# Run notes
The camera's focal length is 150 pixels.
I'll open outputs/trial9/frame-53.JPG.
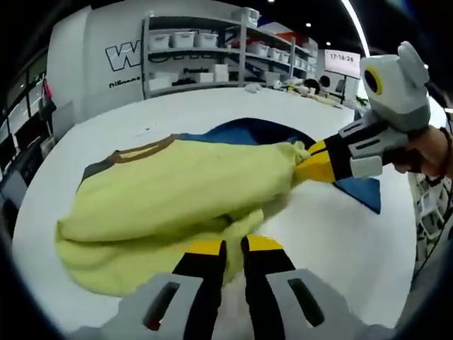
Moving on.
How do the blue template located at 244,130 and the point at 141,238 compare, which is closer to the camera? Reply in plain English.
The point at 141,238 is the nearer one.
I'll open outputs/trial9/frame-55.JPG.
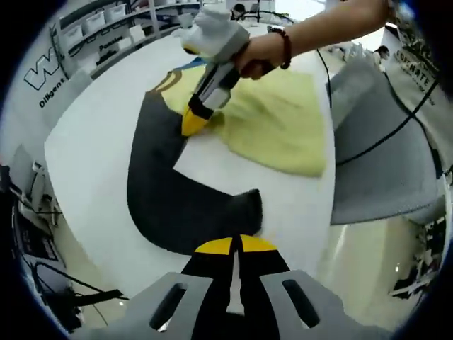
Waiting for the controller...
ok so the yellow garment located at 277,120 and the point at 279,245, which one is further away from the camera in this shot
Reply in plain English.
The yellow garment located at 277,120, I'd say.
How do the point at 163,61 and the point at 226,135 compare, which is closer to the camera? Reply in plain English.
Closer: the point at 226,135
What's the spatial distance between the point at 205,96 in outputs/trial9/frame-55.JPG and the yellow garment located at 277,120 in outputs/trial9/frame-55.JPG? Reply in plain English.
13.8cm or so.
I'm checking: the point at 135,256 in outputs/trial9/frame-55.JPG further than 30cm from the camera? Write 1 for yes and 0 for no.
0
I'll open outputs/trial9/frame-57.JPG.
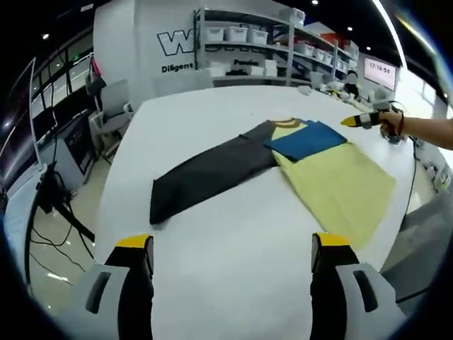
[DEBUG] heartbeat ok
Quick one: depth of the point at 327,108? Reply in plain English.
Its depth is about 71.3cm.
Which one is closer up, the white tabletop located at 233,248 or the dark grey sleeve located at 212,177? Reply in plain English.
Looks like the white tabletop.
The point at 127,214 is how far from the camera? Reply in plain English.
It's roughly 21.7cm from the lens.
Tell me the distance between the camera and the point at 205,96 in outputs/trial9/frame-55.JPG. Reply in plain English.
17.7cm from the camera.
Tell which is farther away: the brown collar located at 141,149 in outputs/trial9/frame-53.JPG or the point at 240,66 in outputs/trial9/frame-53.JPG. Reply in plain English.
My answer is the point at 240,66 in outputs/trial9/frame-53.JPG.
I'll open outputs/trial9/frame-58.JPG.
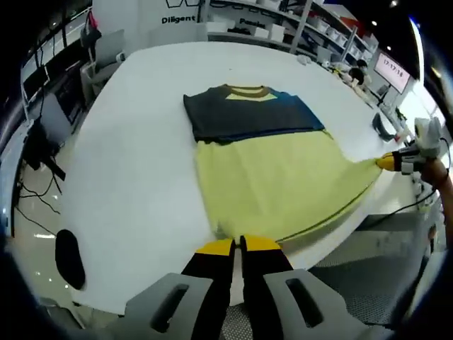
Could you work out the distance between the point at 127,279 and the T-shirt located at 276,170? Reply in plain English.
~29.1cm
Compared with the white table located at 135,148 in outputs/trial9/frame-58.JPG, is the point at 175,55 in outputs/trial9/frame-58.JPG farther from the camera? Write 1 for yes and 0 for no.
1
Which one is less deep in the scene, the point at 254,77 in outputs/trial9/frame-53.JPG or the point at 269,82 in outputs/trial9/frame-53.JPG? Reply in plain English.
It's the point at 269,82 in outputs/trial9/frame-53.JPG.
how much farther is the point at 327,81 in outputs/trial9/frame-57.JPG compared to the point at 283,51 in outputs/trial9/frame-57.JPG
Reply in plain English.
The point at 327,81 in outputs/trial9/frame-57.JPG sits 34.2cm further back.
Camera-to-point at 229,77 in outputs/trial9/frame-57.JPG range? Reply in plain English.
Estimated at 183.3cm.
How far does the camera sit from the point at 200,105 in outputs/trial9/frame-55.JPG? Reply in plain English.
The point at 200,105 in outputs/trial9/frame-55.JPG sits about 18.9cm away.
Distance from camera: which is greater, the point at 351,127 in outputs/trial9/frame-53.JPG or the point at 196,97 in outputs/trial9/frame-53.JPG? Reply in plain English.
The point at 196,97 in outputs/trial9/frame-53.JPG is further away.
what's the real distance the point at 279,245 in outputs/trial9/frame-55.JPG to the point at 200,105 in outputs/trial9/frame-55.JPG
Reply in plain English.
The distance is about 21.0cm.
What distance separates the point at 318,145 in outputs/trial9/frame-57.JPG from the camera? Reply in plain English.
Approximately 36.7cm.
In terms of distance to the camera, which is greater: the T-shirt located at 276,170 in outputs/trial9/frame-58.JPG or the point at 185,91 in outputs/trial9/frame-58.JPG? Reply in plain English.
the point at 185,91 in outputs/trial9/frame-58.JPG
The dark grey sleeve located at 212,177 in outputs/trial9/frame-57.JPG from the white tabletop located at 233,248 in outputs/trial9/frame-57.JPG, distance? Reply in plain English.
My estimate is 13.8cm.
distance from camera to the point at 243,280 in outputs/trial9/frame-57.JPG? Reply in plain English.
The camera is 15.0cm from the point at 243,280 in outputs/trial9/frame-57.JPG.
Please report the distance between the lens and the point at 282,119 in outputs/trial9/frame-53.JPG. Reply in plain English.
The depth is 41.8cm.
